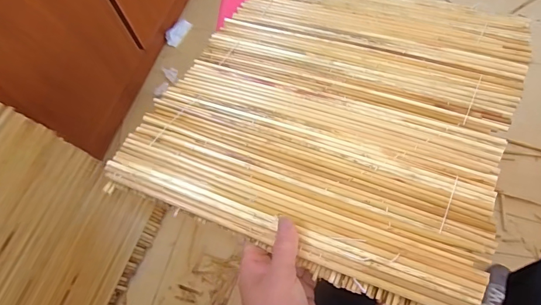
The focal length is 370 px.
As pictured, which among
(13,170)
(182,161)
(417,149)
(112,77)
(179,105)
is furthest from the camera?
(112,77)

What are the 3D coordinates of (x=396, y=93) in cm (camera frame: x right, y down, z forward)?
(15.2, -7.1, 42.3)

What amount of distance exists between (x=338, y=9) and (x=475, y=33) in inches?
7.88

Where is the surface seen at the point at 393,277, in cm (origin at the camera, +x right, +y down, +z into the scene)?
(10.7, 10.7, 31.3)

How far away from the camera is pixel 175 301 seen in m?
0.839

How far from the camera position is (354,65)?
46.1 centimetres

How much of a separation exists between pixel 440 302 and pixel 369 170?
0.136 metres

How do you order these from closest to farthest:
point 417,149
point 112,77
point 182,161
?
point 417,149 < point 182,161 < point 112,77

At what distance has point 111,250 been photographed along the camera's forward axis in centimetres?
82.5

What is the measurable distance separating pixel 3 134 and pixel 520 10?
4.554ft

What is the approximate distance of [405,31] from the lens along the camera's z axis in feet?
1.578

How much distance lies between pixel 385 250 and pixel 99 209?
64.6 cm

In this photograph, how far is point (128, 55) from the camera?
1020mm

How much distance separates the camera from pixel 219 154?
418mm

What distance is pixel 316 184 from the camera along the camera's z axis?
0.374 metres

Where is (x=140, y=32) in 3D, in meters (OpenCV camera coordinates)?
(-0.348, -0.332, 1.064)

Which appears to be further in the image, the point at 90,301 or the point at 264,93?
the point at 90,301

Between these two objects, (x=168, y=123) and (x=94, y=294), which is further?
(x=94, y=294)

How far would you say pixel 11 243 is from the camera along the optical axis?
26.84 inches

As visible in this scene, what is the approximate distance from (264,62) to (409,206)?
10.68 inches

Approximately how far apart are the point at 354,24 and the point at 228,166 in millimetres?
275

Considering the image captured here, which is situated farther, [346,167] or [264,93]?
[264,93]

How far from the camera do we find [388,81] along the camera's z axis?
0.436m
